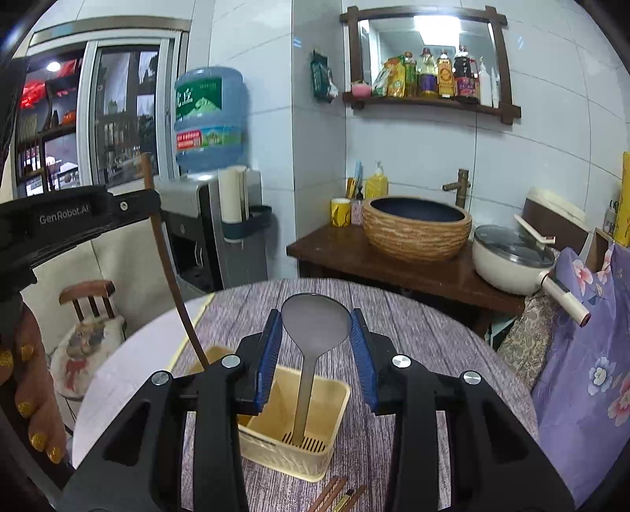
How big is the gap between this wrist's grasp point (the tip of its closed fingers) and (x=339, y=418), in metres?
0.09

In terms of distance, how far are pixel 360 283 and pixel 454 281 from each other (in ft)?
0.94

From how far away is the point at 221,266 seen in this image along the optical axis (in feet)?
2.67

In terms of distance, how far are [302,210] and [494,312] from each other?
0.75 meters

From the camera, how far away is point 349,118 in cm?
99.3

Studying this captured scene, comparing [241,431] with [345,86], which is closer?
[241,431]

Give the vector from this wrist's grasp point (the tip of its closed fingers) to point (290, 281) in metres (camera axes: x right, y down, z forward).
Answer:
(-0.066, 0.034, 0.489)

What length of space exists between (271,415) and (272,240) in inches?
31.60

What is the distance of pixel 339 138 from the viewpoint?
0.99 meters

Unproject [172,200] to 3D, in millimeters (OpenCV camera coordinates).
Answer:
(-517, -194, 749)

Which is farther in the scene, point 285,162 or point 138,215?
point 285,162

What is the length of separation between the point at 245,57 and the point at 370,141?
661 millimetres

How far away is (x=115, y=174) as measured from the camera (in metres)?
0.69

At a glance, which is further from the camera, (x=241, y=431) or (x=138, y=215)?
(x=241, y=431)

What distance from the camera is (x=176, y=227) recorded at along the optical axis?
818 millimetres

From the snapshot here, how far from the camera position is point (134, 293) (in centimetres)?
79.8

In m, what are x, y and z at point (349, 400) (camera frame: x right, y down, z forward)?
(0.050, 0.216, 0.310)

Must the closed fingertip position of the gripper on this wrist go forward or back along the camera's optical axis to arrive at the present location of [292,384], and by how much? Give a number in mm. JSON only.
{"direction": "forward", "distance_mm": 71}

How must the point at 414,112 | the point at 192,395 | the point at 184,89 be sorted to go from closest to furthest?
the point at 192,395, the point at 184,89, the point at 414,112

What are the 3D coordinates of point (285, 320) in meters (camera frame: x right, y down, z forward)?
(-0.015, 0.033, 0.116)

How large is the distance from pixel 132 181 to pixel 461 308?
126.7 cm

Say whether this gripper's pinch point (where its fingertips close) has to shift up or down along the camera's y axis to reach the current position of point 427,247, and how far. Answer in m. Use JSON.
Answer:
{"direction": "up", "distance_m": 0.055}

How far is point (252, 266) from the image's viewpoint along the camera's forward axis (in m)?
0.95

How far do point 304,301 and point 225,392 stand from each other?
64mm

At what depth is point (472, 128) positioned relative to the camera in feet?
2.38

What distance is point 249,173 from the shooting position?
829mm

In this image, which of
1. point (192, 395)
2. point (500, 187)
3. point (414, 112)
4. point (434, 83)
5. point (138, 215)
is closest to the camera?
point (192, 395)
